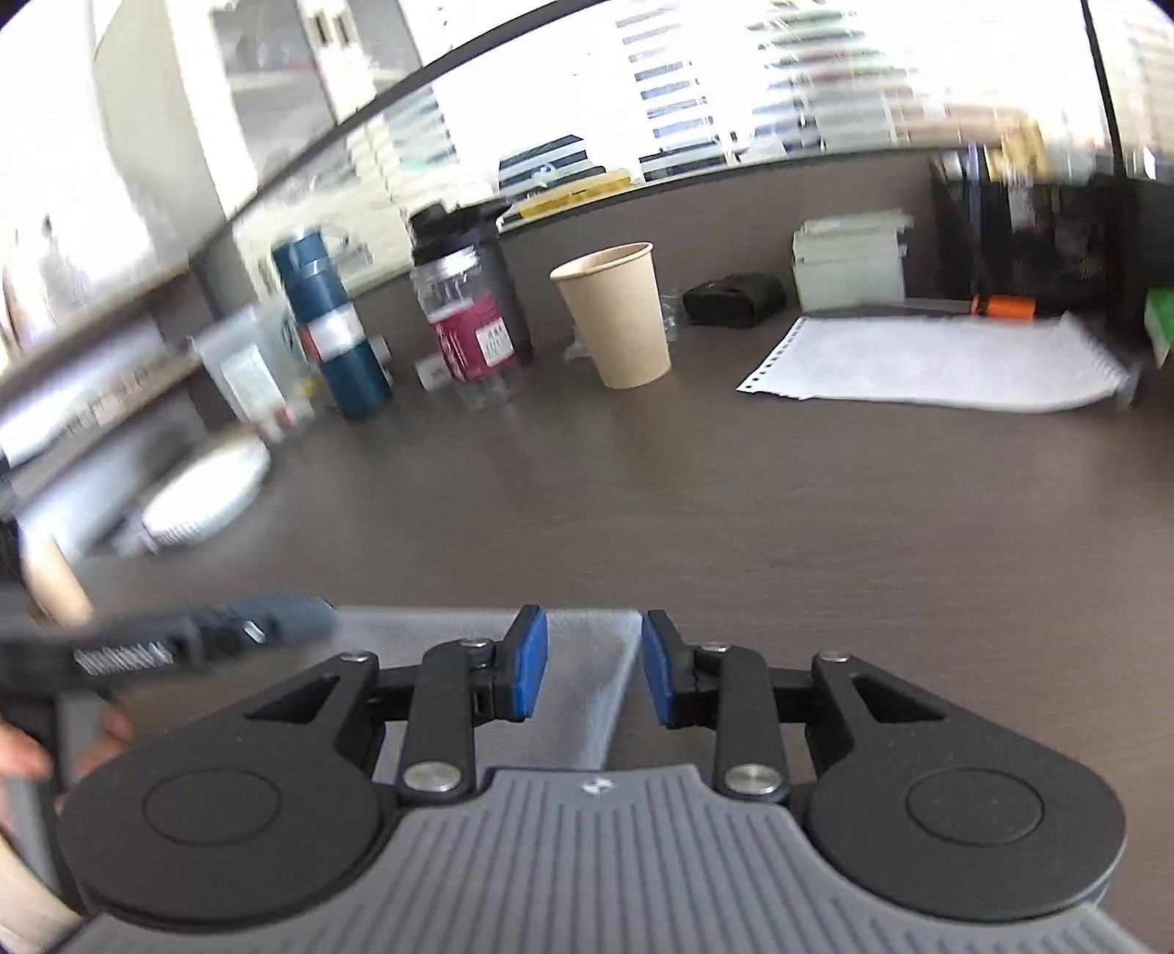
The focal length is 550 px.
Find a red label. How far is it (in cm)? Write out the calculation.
Position in the image: (475, 339)
Edge pixels: (442, 354), (505, 327)
Apparent size = √((505 − 442)² + (354 − 327)²) = 69 px
Physical size ≈ 5.8 cm
Depth = focal length × physical size / apparent size = 550 × 5.8 / 69 = 46.2 cm
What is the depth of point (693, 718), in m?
0.089
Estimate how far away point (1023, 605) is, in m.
0.138
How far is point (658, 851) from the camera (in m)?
0.045
